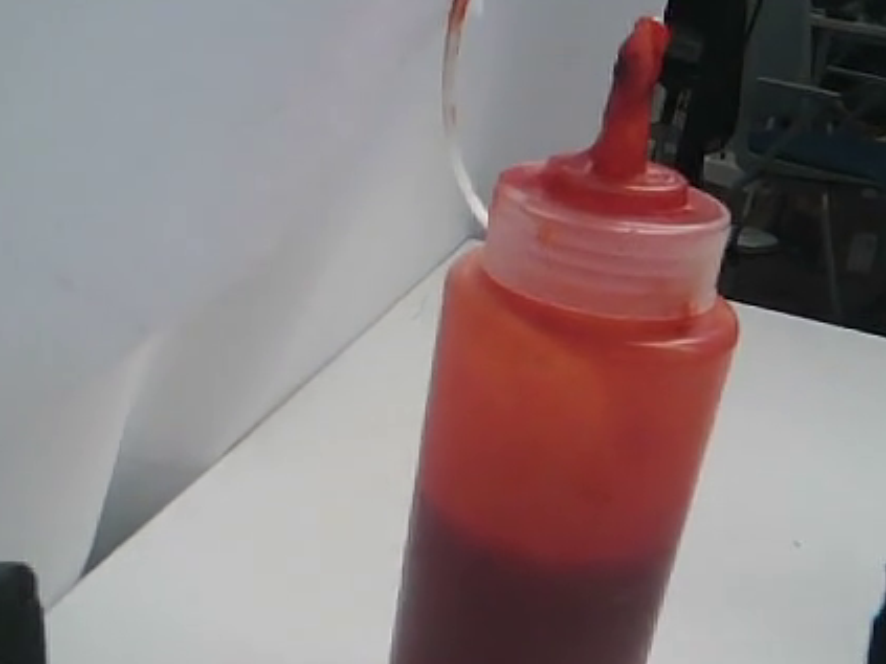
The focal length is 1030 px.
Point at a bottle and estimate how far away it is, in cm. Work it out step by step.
Location: (560, 543)
Endpoints: (430, 389), (700, 466)
Apparent size = sqrt((700 - 430)^2 + (466 - 389)^2) = 281 px
Actual size: about 6.5 cm
Depth = focal length * actual size / apparent size = 1030 * 6.5 / 281 = 23.8 cm
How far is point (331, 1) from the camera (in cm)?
38.4
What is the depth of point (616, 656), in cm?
25.6
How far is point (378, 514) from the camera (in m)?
0.420
